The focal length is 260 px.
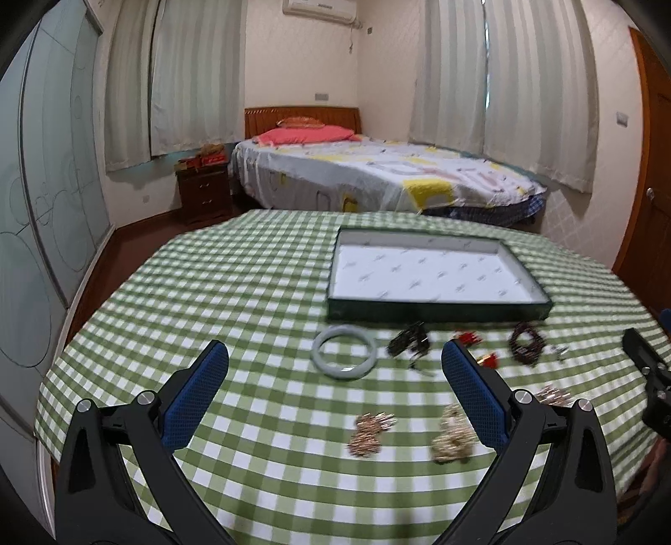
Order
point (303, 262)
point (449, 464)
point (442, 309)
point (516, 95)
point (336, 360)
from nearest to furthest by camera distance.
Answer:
point (449, 464) < point (336, 360) < point (442, 309) < point (303, 262) < point (516, 95)

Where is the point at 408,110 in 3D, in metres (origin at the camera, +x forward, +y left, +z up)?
(2.089, -0.705, 1.552)

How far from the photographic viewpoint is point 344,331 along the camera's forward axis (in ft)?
0.937

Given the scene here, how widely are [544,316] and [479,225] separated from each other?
1.393ft

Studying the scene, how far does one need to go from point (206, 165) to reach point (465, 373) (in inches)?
87.16

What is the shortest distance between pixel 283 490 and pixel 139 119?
249.2cm

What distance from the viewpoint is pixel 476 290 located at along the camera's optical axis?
35.6cm

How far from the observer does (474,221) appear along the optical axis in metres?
0.910

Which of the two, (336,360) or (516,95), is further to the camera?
(516,95)

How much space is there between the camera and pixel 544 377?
208 millimetres

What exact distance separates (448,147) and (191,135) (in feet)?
7.246

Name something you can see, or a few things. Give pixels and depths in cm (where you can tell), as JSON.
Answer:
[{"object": "dark nightstand", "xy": [204, 193], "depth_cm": 188.2}, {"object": "green checked tablecloth", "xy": [260, 284], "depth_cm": 37.0}, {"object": "pale jade bangle", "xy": [343, 351]}, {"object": "bed", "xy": [376, 172], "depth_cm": 75.8}, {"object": "shallow dark green tray", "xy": [437, 309], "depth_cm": 28.6}, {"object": "dark beaded bracelet", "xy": [526, 342]}]

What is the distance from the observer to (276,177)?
135.3 centimetres

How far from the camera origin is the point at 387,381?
23.2 centimetres

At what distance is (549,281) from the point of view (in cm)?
37.4

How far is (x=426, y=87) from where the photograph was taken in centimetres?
173.6

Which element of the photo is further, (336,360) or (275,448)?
(336,360)

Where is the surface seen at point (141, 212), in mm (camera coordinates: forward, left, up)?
(1886, 1834, 550)
